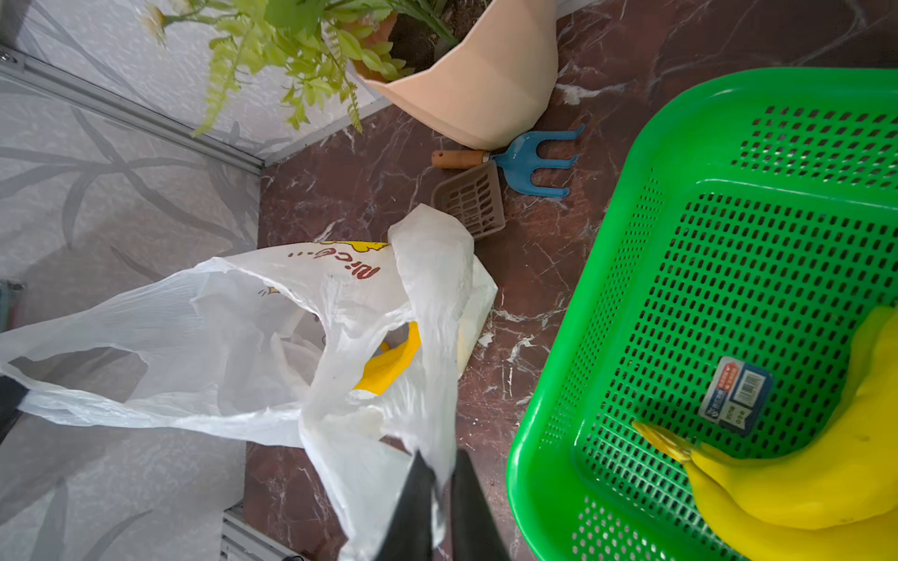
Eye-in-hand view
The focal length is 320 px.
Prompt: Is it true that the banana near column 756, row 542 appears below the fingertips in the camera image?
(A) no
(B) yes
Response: (B) yes

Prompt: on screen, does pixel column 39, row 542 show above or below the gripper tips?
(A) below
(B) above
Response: (A) below

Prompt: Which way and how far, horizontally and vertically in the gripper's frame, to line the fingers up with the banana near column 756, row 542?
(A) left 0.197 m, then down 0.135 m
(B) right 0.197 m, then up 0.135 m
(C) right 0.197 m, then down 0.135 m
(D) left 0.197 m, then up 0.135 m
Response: (C) right 0.197 m, then down 0.135 m

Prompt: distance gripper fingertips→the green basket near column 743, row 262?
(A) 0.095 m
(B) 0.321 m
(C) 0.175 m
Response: (B) 0.321 m

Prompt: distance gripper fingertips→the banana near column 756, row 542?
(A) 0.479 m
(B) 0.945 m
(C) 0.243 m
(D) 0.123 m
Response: (C) 0.243 m

